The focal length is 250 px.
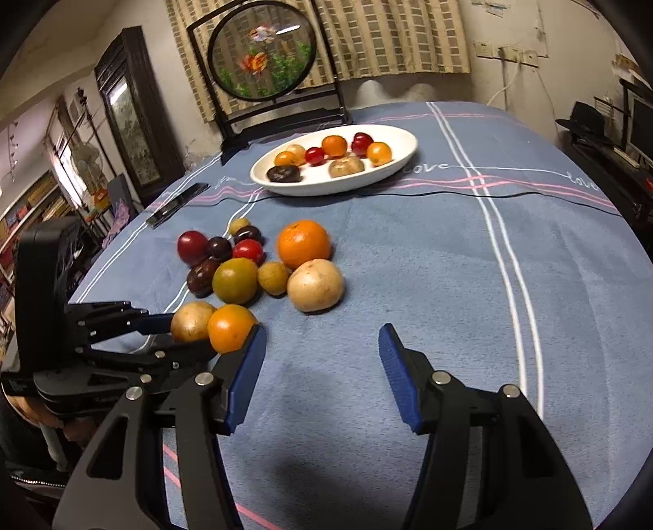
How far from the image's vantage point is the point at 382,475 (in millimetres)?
91

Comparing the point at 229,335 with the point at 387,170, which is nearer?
the point at 229,335

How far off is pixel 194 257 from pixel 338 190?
0.599 feet

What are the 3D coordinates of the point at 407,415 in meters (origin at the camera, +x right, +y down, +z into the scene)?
(0.028, 0.049, 0.068)

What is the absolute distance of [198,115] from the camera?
4.142ft

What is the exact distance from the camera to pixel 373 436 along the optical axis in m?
0.109

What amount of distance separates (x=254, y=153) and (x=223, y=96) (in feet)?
2.934

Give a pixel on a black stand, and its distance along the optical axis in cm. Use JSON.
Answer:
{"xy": [261, 57], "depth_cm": 45.0}

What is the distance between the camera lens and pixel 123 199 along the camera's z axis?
4.957ft

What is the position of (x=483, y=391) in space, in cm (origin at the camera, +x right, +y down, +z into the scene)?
(5.5, 4.4, 6.6)

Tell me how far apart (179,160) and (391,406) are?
1868 millimetres

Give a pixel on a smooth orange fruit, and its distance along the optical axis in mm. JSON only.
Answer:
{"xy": [231, 328], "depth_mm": 152}

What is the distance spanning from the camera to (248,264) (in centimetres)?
19.9

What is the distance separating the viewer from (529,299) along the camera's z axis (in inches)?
5.22

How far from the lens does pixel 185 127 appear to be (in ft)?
4.397

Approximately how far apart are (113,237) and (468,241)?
7.600ft

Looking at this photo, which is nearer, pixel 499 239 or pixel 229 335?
pixel 229 335

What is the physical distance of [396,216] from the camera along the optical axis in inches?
9.37
